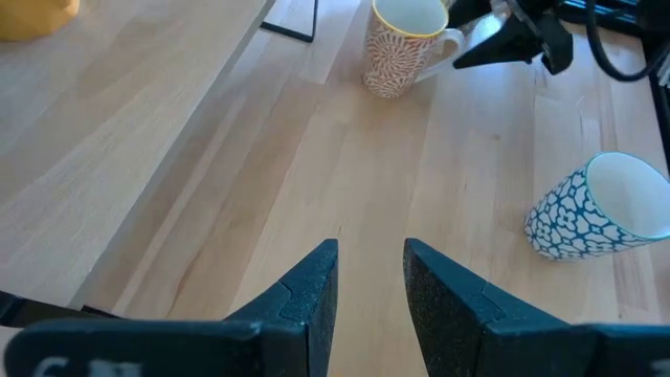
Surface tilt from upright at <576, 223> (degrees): 4 deg
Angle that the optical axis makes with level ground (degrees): 62 deg
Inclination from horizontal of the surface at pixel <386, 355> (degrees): 0 deg
